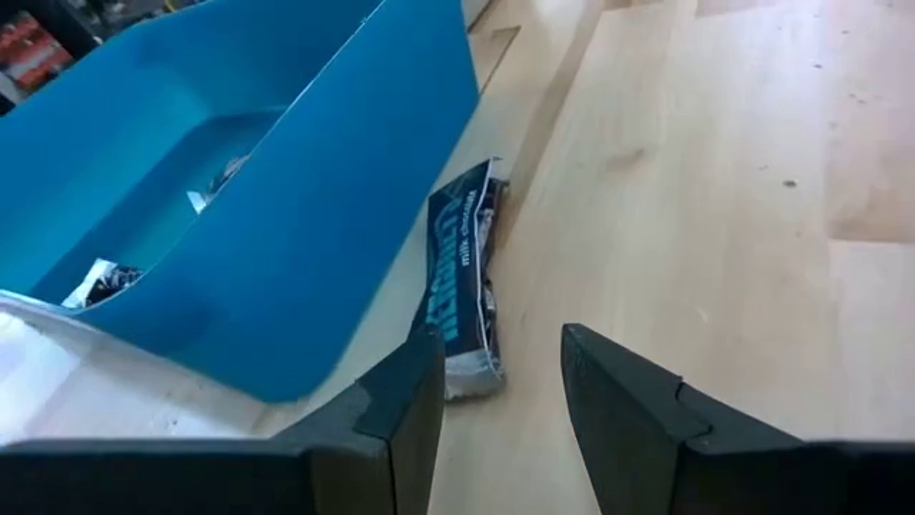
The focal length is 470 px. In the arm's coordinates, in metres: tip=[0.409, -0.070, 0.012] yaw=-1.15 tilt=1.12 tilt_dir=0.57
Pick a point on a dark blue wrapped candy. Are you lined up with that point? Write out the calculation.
Dark blue wrapped candy: at (463, 281)
Spot straight below the gripper: (522, 382)
Gap right in the picture ~ -0.011 m
Gap up in the picture ~ 0.025 m
Picture right, in the arm's axes = (cos(yaw), sin(yaw)) = (cos(-1.15), sin(-1.15)) = (0.408, -0.913)
Picture up, in the arm's axes = (-sin(yaw), cos(yaw)) = (0.913, 0.408)
Move = gap right * picture right + gap up * picture up = -0.011 * (0.408, -0.913) + 0.025 * (0.913, 0.408) = (0.018, 0.020) m
Goal = tip + move = (0.409, -0.070) + (0.018, 0.020) = (0.427, -0.050) m
Distance to move = sqrt(0.018**2 + 0.020**2) = 0.027 m
Lined up (within 0.02 m)? 0.027 >= 0.02, so no
